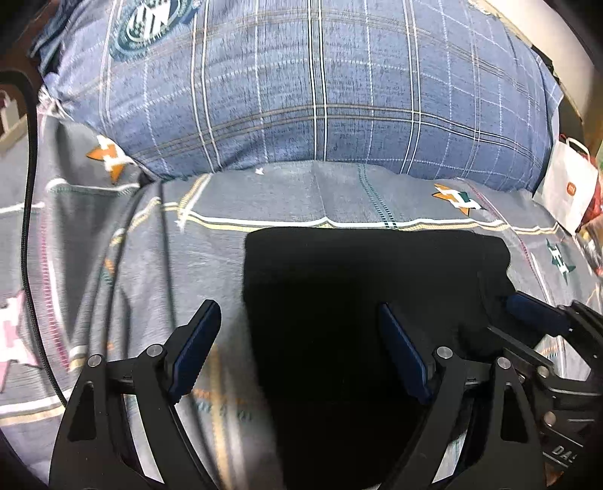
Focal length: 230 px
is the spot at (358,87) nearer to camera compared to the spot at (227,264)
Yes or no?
no
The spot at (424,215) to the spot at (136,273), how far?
approximately 31.8 cm
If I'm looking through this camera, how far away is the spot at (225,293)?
approximately 17.1 cm
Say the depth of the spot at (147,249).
approximately 19.2 cm
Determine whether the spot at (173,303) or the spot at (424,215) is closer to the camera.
the spot at (173,303)
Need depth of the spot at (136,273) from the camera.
approximately 17.2 cm
